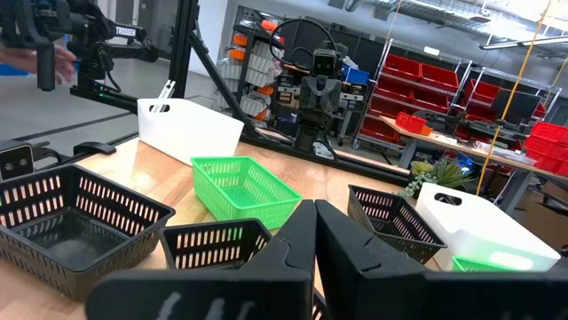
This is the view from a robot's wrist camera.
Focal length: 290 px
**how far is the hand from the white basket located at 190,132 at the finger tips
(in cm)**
Around 43.9 centimetres.

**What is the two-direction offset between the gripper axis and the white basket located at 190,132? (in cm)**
Left by 17.6 centimetres and down by 7.2 centimetres.

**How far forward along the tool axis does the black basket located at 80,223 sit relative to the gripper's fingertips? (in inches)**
Around 6.9 inches.

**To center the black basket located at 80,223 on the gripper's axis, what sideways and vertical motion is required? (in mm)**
Left by 236 millimetres and down by 119 millimetres.

